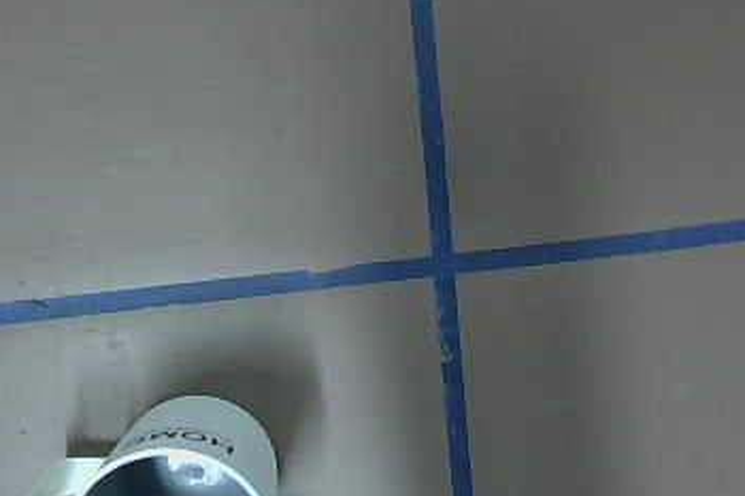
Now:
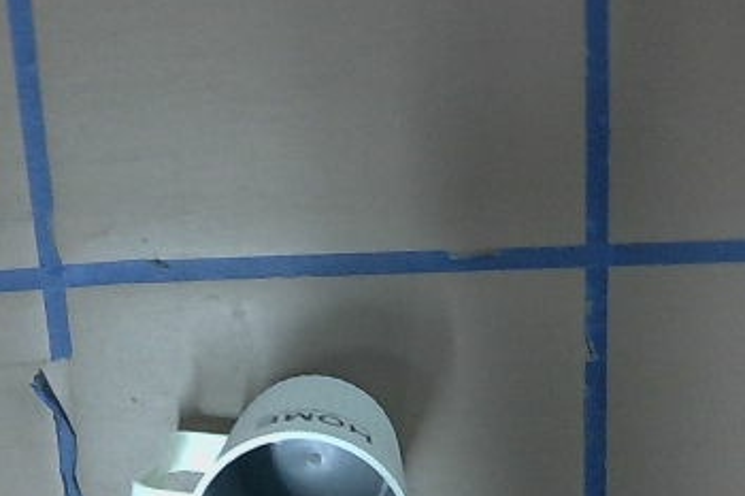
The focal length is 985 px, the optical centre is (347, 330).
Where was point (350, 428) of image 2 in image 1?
[212, 442]
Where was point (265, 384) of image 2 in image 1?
[145, 407]
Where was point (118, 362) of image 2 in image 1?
[6, 398]
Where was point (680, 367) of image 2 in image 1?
[528, 361]
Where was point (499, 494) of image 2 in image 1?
[374, 492]
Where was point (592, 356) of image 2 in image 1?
[447, 357]
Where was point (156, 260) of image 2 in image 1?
[33, 300]
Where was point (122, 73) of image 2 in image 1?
out of view
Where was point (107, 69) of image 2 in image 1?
out of view
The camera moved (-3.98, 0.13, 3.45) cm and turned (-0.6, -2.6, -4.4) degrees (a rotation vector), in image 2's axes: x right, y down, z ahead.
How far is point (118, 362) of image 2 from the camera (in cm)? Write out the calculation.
Same point in image 1: (6, 398)
Lens distortion: small
With the camera's turn undone = (6, 398) rotated by (0.6, 2.6, 4.4) degrees = (52, 362)
Shift in x = 52 - 118 = -66 px
Pixels from centre = 52 - 347 = -295 px
Depth = (focal length * move right - pixels from centre * move ahead) / shift = (985 * (-3.98) - (-295) * 3.45) / (-66) = (-3920.3 - (-1017.75)) / (-66) = -2902.55 / (-66) = 44.0 cm
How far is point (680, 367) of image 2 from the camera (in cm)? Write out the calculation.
Same point in image 1: (528, 361)
Lens distortion: small
With the camera's turn undone = (528, 361) rotated by (0.6, 2.6, 4.4) degrees = (572, 367)
Shift in x = 572 - 680 = -108 px
Pixels from centre = 572 - 347 = 225 px
Depth = (focal length * move right - pixels from centre * move ahead) / shift = (985 * (-3.98) - 225 * 3.45) / (-108) = (-3920.3 - 776.25) / (-108) = -4696.55 / (-108) = 43.5 cm
